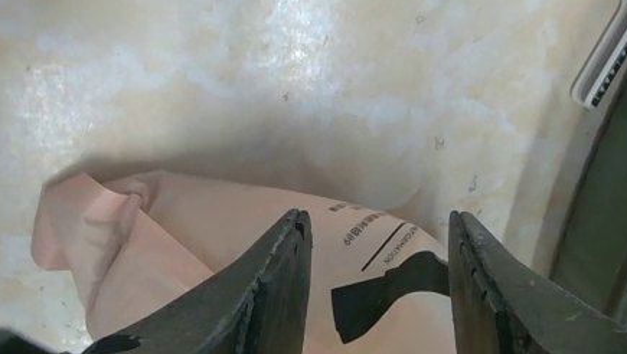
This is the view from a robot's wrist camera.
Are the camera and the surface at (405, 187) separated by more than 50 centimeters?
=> No
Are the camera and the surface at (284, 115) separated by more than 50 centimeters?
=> No
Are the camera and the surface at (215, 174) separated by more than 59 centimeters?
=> No
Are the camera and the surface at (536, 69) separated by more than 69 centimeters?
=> No
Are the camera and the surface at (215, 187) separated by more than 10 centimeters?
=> Yes
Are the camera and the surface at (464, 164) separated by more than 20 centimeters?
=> Yes
